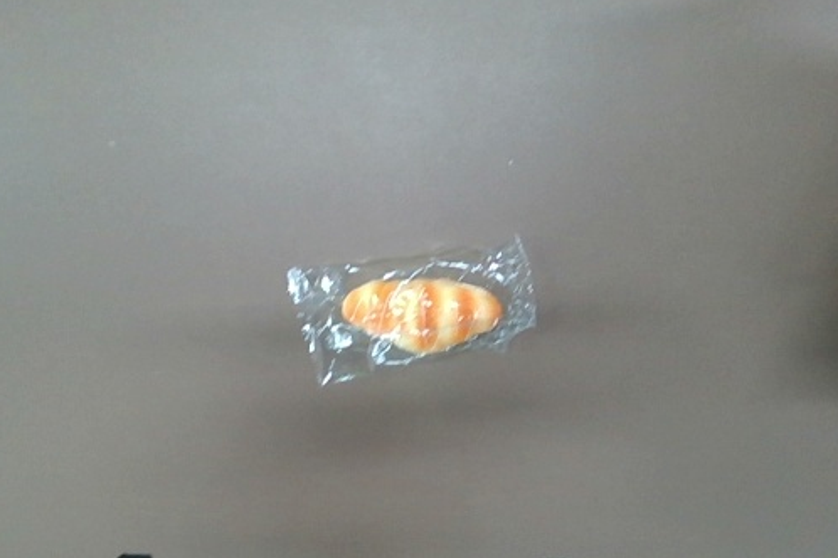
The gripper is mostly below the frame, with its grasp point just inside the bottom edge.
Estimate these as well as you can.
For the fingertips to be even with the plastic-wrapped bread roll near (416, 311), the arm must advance 38.4 centimetres.
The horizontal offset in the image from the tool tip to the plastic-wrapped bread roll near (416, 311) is 3.8 centimetres right.
